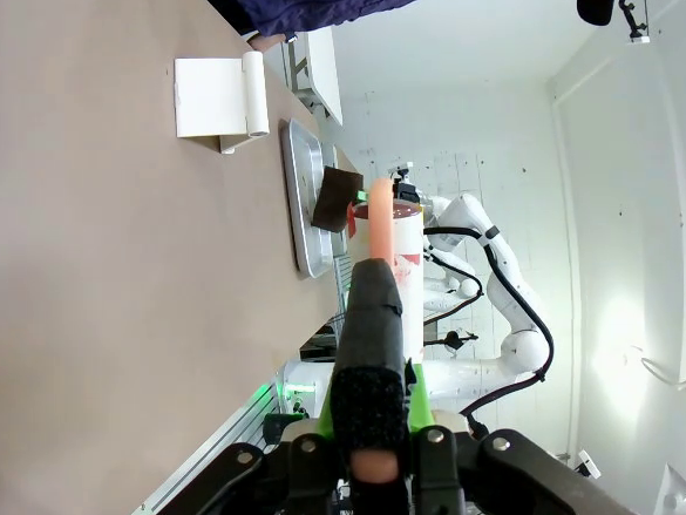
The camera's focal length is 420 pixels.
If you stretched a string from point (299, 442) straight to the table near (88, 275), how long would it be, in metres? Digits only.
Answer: 0.27
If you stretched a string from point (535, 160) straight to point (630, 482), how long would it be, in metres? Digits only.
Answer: 3.03
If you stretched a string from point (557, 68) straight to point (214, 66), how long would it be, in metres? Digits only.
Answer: 3.75
